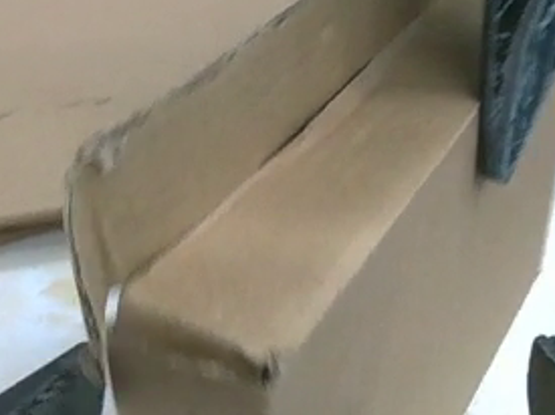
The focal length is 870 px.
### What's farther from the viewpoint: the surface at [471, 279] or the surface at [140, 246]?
the surface at [471, 279]

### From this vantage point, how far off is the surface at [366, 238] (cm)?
15.7 cm

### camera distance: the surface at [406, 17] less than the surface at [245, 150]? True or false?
false

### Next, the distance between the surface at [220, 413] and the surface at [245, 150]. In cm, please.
4.9 cm

